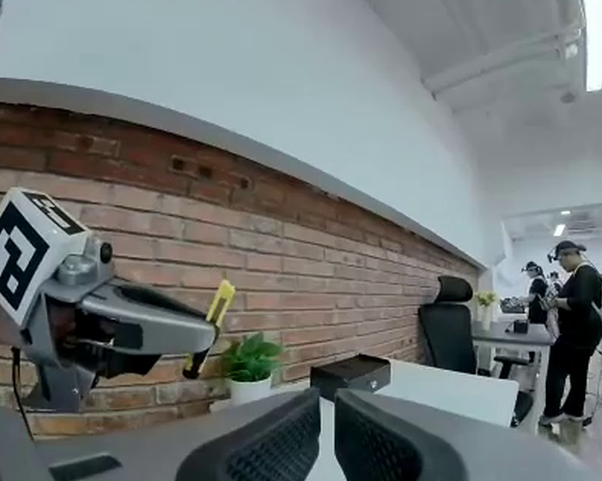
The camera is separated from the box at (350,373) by 58.7 cm.
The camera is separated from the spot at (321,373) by 60.7 cm.
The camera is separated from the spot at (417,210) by 112.2 cm.
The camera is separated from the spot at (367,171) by 88.1 cm.
